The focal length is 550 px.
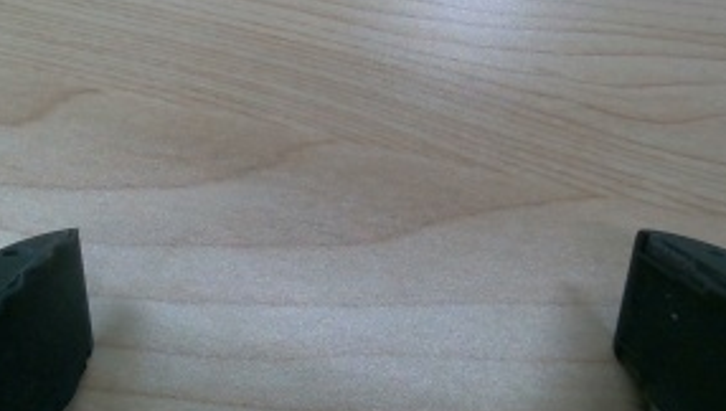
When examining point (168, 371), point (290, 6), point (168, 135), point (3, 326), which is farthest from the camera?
point (290, 6)

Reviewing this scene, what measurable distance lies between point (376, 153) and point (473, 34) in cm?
4.2

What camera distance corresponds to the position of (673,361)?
3.08 inches

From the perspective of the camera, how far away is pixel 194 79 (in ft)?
0.399

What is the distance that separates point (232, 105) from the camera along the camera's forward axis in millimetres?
119

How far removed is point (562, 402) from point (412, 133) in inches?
2.32

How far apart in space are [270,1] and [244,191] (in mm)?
54

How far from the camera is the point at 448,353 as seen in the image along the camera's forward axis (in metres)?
0.098

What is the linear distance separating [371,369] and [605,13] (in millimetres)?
105

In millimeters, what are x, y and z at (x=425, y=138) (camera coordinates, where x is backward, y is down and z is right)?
(-119, -14, 13)

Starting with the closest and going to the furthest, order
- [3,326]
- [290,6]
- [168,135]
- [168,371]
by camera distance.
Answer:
[3,326] → [168,371] → [168,135] → [290,6]

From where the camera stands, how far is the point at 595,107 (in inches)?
5.01

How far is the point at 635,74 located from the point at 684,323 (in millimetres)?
76

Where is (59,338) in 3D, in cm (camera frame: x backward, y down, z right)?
(-7.3, 1.9, -4.2)

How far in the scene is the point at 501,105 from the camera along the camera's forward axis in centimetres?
12.5

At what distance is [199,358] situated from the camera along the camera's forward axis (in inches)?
3.67

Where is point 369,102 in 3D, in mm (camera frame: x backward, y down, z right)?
(-123, -23, 1)

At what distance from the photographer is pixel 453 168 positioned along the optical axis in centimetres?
11.6

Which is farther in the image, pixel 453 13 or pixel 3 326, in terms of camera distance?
pixel 453 13

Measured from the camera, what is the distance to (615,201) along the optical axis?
0.381 ft

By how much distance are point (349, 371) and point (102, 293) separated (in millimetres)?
47

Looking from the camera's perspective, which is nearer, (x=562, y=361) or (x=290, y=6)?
(x=562, y=361)

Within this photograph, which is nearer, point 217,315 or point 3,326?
point 3,326
